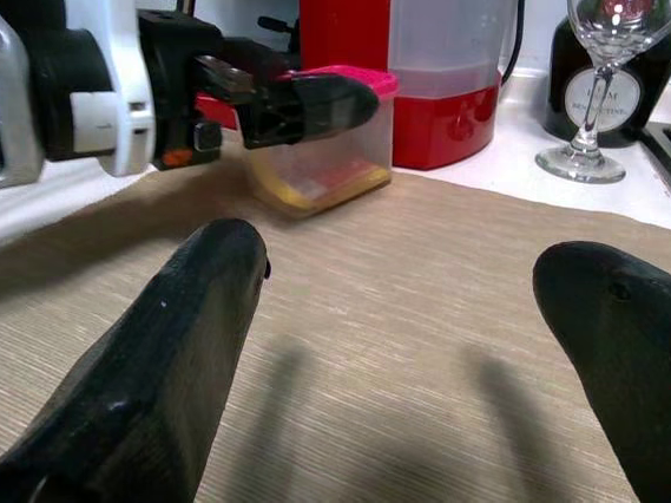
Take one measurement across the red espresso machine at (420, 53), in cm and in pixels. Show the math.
Real span ≈ 14.6 cm
Edges: (302, 53), (499, 53)
Span in the image = 499 − 302 = 197 px
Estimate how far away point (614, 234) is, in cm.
27.6
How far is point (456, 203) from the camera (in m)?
0.302
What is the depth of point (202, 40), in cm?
18.8
